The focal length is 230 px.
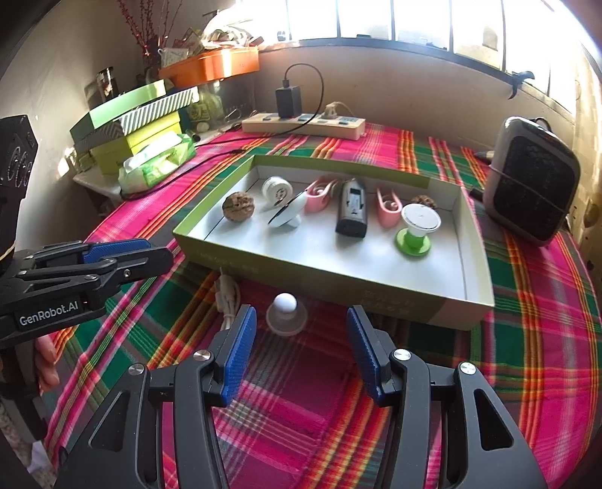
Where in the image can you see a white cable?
(227, 296)

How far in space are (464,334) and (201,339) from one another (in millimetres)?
187

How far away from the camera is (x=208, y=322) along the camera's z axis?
153 millimetres

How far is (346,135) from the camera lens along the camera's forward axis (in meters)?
0.368

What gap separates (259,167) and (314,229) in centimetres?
11.8

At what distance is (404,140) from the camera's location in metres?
0.377

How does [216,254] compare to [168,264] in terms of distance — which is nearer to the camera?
[168,264]

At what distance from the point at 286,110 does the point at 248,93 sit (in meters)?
0.243

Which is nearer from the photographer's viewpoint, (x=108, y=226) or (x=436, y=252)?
(x=436, y=252)

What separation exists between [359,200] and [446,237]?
0.093m

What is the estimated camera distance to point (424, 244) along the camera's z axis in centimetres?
18.0

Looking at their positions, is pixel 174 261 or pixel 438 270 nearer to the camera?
pixel 438 270

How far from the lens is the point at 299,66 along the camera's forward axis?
467mm

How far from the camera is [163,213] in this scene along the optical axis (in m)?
0.255

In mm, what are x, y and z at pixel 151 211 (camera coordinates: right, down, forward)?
(-199, -55, 263)

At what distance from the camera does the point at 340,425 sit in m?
0.101

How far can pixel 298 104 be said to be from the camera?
1.325 ft

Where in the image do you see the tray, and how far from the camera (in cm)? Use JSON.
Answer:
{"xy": [467, 263], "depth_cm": 15.8}

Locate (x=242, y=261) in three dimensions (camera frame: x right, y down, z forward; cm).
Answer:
(-4.0, 0.7, 15.7)
